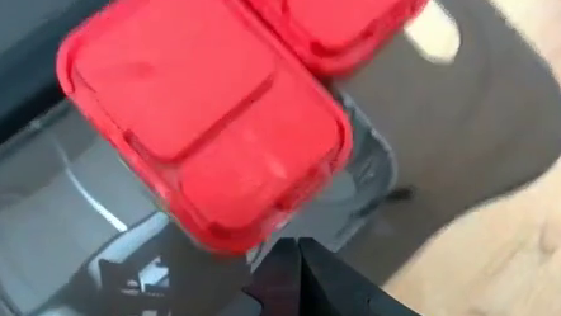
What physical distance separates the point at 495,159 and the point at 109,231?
5.58 inches

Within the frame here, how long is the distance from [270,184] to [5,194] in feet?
0.409

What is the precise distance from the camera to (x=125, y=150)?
0.089 metres

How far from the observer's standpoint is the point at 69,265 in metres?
0.155

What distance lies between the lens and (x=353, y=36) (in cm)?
10.7

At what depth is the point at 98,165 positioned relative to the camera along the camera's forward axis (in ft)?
0.544

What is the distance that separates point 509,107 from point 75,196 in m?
0.157

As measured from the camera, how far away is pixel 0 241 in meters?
0.152

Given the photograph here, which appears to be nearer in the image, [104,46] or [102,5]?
[104,46]

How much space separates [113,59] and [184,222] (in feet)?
0.132

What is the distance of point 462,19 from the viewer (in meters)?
0.127

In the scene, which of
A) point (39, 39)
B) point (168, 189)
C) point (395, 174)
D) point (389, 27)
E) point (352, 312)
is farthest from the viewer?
point (395, 174)

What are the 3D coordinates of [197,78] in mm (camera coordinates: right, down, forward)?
(-19, -18, 94)

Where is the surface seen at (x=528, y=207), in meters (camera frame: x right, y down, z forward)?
(0.118, 0.024, 0.201)

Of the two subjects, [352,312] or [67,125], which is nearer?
[352,312]

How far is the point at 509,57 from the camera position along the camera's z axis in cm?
12.0

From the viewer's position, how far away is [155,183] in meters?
0.090
